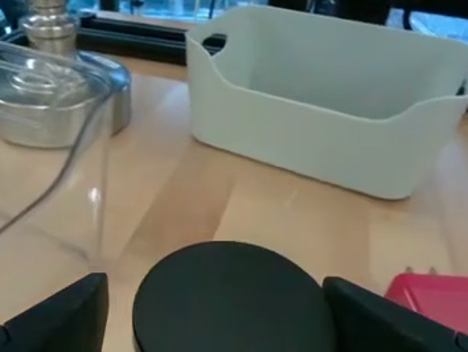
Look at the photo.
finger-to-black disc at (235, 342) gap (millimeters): 21
